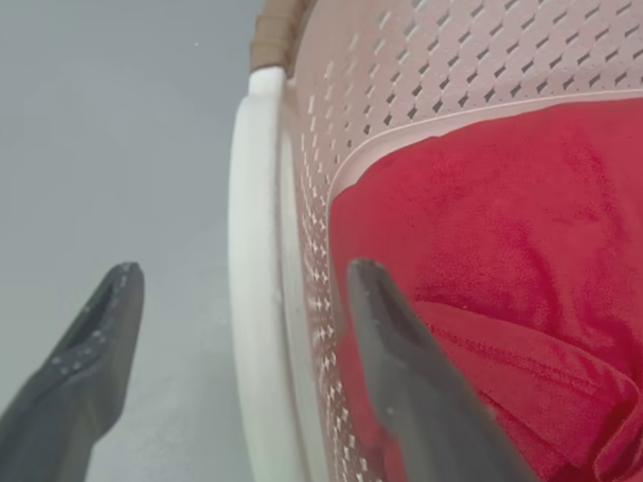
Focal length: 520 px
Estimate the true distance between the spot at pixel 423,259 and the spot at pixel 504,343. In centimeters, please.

Approx. 4.4 cm

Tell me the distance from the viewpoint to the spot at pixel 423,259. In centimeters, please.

Approx. 21.2 cm

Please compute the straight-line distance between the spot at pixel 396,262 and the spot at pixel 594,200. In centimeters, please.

Approx. 7.9 cm

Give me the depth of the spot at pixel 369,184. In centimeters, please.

Approx. 22.0 cm

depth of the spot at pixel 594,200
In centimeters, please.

Approx. 21.2 cm

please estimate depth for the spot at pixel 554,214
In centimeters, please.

Approx. 21.1 cm

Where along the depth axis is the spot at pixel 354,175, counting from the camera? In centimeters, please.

Approx. 22.9 cm

